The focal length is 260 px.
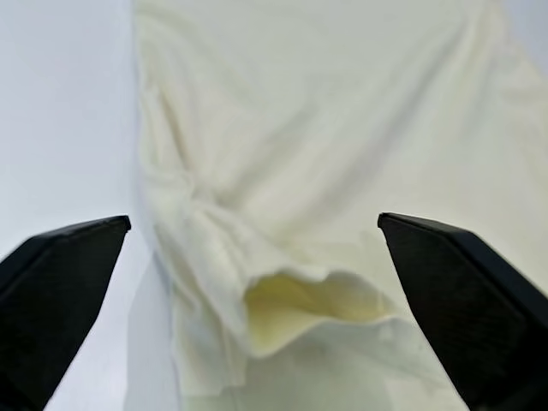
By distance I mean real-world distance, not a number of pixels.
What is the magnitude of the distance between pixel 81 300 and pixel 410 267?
3.81 inches

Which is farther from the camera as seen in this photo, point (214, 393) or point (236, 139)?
point (236, 139)

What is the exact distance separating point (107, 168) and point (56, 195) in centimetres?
2.7

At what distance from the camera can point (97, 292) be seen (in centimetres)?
8.1

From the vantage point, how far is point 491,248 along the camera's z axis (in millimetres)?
61

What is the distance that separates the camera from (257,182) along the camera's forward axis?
146 millimetres

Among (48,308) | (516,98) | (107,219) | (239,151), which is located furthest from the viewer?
(516,98)

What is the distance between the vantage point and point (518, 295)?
0.164 feet

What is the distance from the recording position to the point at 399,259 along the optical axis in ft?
0.28

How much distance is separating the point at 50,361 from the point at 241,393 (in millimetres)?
60

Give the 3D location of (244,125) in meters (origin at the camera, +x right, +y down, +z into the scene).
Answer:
(-0.018, -0.058, 0.162)

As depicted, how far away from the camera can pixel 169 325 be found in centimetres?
11.5

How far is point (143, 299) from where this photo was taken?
0.390 ft

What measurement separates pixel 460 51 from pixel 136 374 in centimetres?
33.0

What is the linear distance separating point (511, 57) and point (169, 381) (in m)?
0.37

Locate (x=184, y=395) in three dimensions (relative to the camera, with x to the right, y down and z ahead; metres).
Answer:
(-0.037, 0.074, 0.108)

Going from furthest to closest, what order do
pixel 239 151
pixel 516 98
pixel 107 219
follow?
pixel 516 98 > pixel 239 151 > pixel 107 219

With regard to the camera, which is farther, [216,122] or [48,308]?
[216,122]

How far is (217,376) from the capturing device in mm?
99

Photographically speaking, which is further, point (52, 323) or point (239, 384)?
point (239, 384)

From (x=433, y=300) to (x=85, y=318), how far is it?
3.85 inches

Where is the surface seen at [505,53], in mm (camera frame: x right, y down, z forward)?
(221, -156, 242)

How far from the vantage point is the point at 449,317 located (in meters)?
0.06
